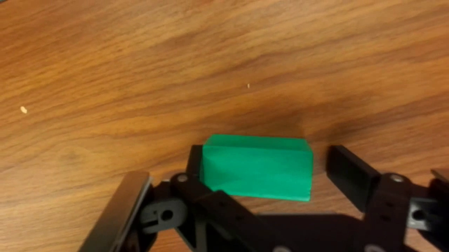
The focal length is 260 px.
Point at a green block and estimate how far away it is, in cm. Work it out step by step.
Location: (257, 173)
Edge pixels: (253, 197), (257, 136)
Size in pixels = sqrt((257 - 253)^2 + (197 - 136)^2) = 61 px
Physical size: about 3.7 cm
Distance = focal length * physical size / size in pixels = 260 * 3.7 / 61 = 15.8 cm
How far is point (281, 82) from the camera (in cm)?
15.8
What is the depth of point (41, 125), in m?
0.195
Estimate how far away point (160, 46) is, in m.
0.165
